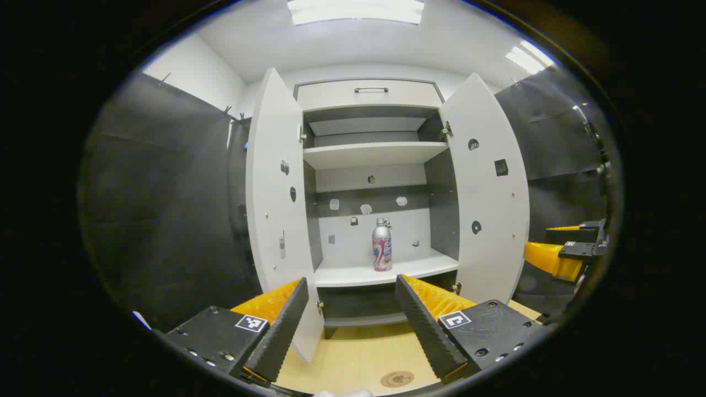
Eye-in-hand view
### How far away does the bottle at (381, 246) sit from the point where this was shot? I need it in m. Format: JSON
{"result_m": 0.528}

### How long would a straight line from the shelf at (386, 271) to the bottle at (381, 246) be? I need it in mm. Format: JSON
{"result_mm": 100}

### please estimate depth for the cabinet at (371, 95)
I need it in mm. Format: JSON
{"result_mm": 479}

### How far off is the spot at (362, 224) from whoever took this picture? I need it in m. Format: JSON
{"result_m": 0.725}

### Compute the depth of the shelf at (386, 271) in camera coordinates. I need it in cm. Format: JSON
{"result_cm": 51.9}

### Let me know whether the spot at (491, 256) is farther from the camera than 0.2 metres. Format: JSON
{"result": true}

